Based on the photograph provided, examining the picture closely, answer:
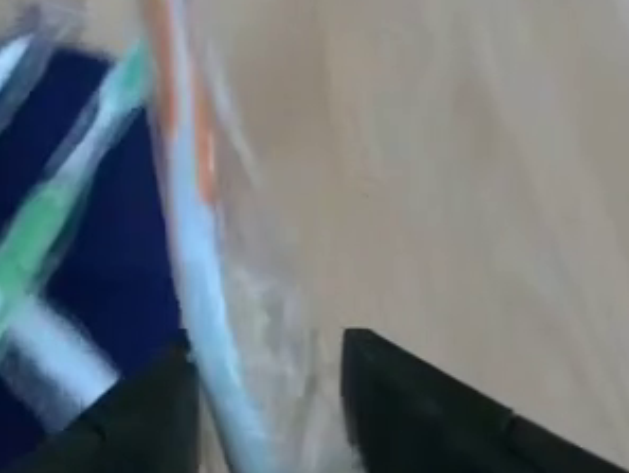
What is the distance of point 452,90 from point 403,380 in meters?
0.207

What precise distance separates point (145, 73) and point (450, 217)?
0.117 metres

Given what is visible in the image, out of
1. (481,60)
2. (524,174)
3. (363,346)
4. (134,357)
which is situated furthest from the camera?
(481,60)

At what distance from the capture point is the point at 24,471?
59 mm

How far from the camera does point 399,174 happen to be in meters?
0.247

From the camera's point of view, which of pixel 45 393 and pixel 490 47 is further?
pixel 490 47

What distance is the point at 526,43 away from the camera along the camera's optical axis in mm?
301

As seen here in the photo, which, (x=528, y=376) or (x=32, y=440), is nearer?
(x=32, y=440)

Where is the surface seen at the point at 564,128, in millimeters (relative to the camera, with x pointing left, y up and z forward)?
(-92, 41, 277)

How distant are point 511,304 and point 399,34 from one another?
0.122 meters

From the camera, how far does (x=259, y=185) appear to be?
230mm

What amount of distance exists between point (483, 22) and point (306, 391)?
0.611ft

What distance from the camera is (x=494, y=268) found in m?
0.234

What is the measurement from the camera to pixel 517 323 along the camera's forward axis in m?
0.225

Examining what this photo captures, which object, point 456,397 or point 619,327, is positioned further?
point 619,327

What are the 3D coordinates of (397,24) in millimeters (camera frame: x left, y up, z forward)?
(-32, 87, 291)

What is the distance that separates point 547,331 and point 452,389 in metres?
0.150

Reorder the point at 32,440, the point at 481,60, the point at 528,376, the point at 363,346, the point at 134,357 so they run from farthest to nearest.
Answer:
1. the point at 481,60
2. the point at 528,376
3. the point at 134,357
4. the point at 32,440
5. the point at 363,346

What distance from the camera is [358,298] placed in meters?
0.216

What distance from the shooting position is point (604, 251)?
0.248m

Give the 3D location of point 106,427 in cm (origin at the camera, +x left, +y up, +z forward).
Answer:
(2.1, -2.0, 6.8)

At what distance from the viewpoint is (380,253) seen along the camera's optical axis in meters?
0.227
